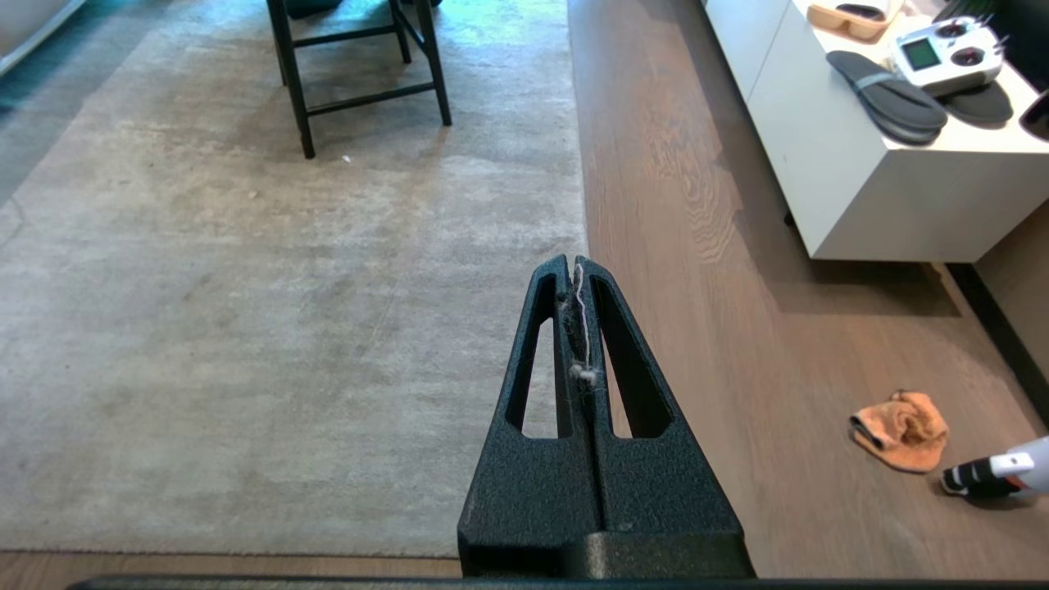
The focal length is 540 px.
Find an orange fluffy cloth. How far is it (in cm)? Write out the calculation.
Location: (897, 427)
Endpoints: (871, 453), (941, 417)
Apparent span = sqrt((941 - 871)**2 + (453 - 417)**2) = 79 px
Physical span ~ 14.2 cm
Distance from the camera = focal length * physical span / apparent span = 540 * 14.2 / 79 = 97.1 cm
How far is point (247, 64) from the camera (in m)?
1.709
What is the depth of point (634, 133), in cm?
159.4
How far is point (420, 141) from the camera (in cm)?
151.9
